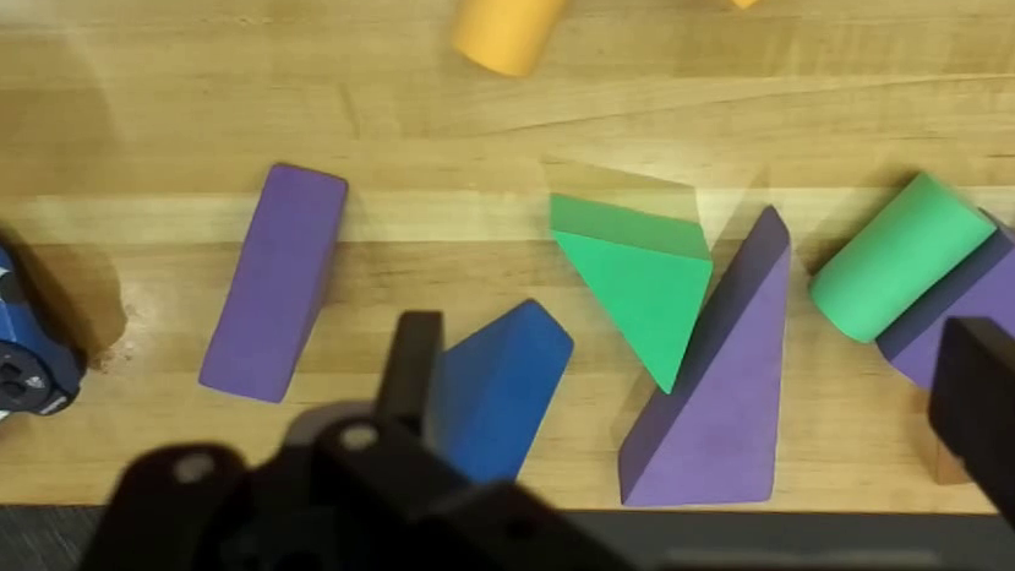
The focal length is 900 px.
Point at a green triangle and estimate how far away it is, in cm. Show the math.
Location: (643, 282)
Opposite edges: (598, 301), (700, 227)
Size in pixels = √((700 - 598)² + (301 - 227)²) = 126 px
Actual size ≈ 5.9 cm
Distance = focal length × actual size / size in pixels = 900 × 5.9 / 126 = 42.1 cm
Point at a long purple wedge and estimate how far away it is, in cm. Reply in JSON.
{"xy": [724, 411], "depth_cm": 42.3}
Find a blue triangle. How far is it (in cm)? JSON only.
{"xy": [513, 378], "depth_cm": 41.6}
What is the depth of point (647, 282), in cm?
39.5
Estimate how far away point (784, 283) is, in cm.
39.4
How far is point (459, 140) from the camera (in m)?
0.406
